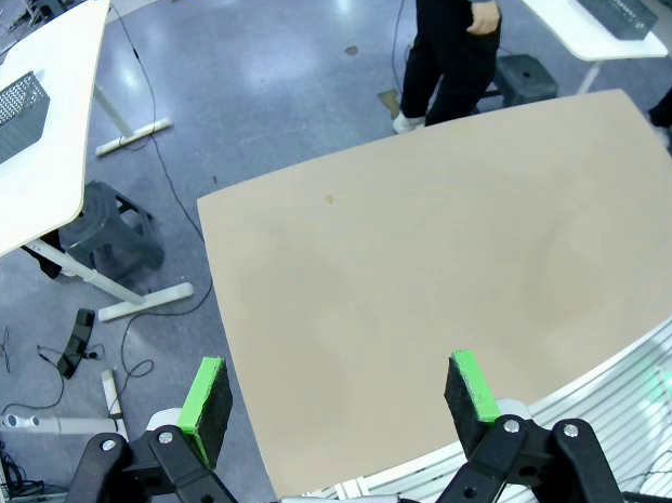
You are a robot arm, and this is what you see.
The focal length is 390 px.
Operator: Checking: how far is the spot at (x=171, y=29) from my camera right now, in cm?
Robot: Depth: 237 centimetres.
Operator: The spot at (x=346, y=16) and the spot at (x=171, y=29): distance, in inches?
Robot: Looks like 50 inches.
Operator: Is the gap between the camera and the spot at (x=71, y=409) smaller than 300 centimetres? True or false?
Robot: True
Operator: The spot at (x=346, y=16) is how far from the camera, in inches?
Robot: Maybe 90 inches.
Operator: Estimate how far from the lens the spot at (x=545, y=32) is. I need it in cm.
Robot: Roughly 220 centimetres from the viewpoint.
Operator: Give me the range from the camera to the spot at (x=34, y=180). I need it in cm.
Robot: The camera is 85 centimetres from the spot at (x=34, y=180).
